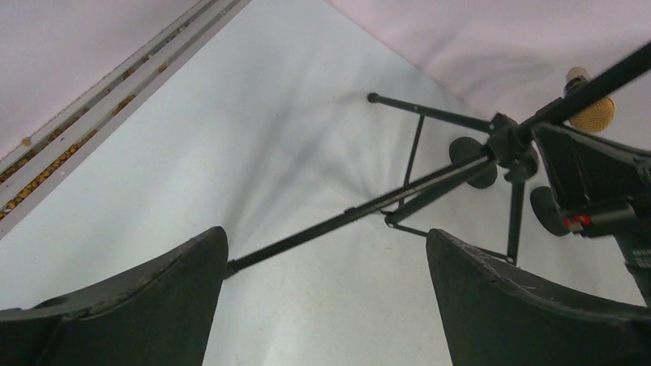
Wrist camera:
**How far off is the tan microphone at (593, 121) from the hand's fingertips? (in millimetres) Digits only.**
440

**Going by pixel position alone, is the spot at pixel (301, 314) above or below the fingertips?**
below

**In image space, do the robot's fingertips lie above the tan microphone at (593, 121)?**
no

